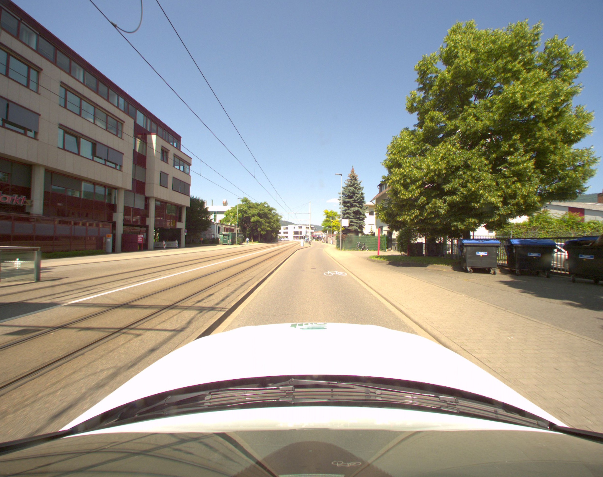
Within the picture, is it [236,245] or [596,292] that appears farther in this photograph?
[236,245]

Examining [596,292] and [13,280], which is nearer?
[596,292]

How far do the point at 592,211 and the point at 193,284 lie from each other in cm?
3523

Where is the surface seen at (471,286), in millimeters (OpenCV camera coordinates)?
(4693, 1378, 6400)

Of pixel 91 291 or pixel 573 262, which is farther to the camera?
pixel 573 262

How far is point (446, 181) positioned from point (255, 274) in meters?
9.07

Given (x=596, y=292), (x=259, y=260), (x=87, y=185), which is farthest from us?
(x=87, y=185)

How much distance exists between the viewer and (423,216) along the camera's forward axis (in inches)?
390

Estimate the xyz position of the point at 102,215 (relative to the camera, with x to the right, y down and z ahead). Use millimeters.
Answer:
(-21734, -2305, 24136)

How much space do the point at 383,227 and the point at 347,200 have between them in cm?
710

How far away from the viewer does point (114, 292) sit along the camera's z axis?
5.49 meters

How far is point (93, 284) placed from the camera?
6618 millimetres

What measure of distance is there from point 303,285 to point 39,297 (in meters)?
6.34

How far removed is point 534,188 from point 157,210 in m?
38.7

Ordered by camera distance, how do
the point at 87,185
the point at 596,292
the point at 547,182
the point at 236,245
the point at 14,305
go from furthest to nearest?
the point at 236,245 > the point at 87,185 > the point at 547,182 > the point at 596,292 > the point at 14,305

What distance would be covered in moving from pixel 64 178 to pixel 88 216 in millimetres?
3953

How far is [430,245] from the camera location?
16526mm

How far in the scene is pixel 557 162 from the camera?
8.16 metres

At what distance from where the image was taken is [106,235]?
72.6ft

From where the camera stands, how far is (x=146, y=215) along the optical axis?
30370mm

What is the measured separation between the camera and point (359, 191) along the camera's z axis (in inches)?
1383

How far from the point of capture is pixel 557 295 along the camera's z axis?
5326 millimetres

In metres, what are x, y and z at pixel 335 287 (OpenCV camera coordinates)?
(0.93, 1.56, 7.03)
